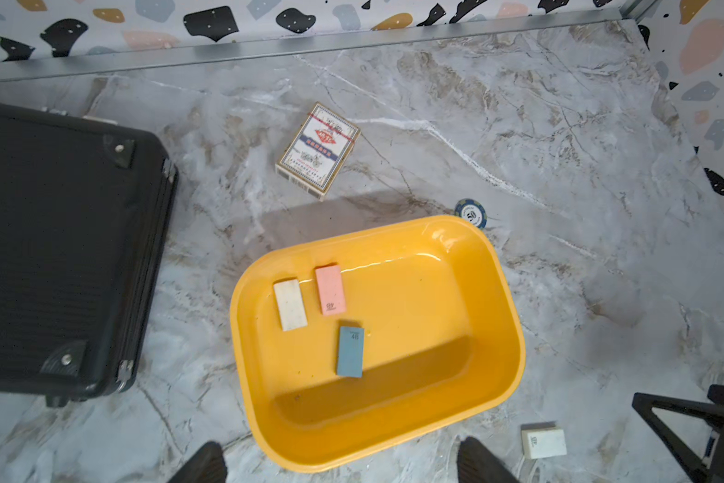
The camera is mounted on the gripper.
If I tell you to grab whichever is farther left in the image, which do you take, the white eraser at (542, 441) or the pink eraser at (330, 285)?
the pink eraser
Measuring how far the pink eraser at (330, 285) is from the white eraser at (542, 441), with the tape's end hooked on the white eraser at (542, 441), which way does the tape run across the photo: right or left?
left
